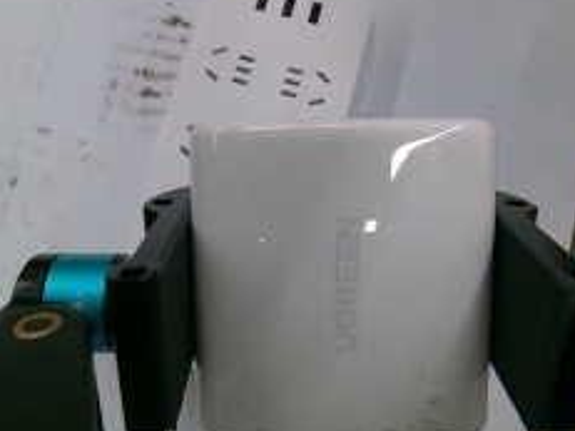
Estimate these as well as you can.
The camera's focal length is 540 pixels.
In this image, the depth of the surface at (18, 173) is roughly 0.287 m.
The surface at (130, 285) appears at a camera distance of 0.073 m.
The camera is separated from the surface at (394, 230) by 0.087 m.
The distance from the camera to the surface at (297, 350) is 0.089 m.
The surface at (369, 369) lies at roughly 0.089 m from the camera.
